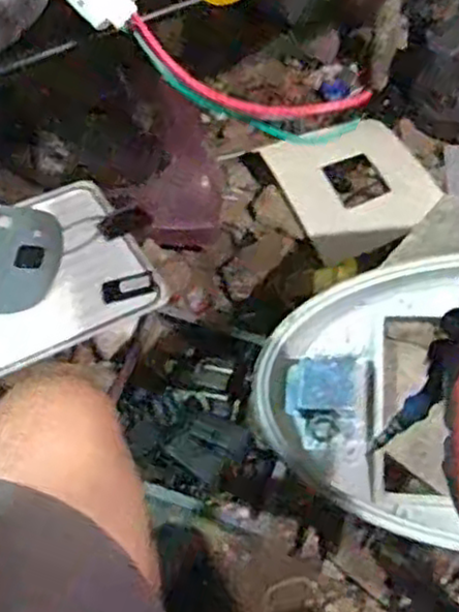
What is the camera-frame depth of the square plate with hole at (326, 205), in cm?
127.1
